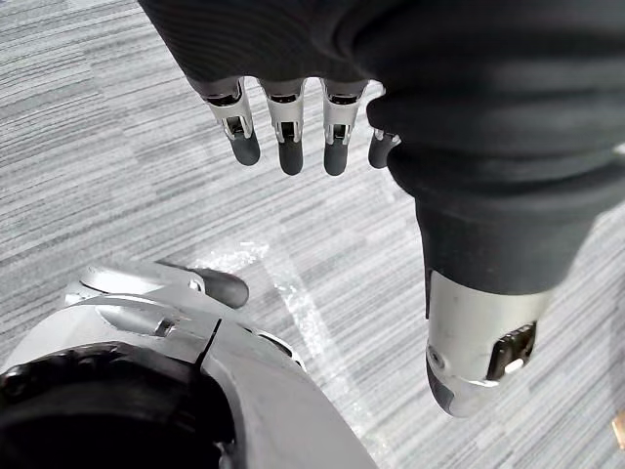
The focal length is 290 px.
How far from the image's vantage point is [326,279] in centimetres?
63.3

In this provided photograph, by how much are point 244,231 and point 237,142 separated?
0.443 meters

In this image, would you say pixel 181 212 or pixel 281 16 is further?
pixel 181 212

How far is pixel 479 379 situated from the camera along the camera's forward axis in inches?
3.54

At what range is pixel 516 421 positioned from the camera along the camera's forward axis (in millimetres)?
728

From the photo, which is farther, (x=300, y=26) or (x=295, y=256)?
(x=295, y=256)

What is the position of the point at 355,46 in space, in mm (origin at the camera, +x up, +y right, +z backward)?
(41, 7, -62)

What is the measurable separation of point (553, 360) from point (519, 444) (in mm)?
226

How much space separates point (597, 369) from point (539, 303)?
1.062 m

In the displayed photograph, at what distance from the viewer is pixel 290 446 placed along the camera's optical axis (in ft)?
0.358

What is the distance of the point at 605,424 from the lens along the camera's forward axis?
2.650 ft

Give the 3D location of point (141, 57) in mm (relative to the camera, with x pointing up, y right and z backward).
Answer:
(358, -346, -569)

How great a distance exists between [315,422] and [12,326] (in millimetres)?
594

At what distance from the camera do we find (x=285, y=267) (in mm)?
609

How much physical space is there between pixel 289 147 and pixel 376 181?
1.783 feet

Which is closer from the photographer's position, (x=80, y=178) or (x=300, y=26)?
(x=300, y=26)

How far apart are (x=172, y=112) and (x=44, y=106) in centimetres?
21.1

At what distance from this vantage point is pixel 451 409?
0.342 feet

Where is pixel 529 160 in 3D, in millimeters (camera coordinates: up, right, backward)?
(15, 38, -54)

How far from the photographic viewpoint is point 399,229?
697 mm

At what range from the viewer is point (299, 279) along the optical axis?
2.018 ft
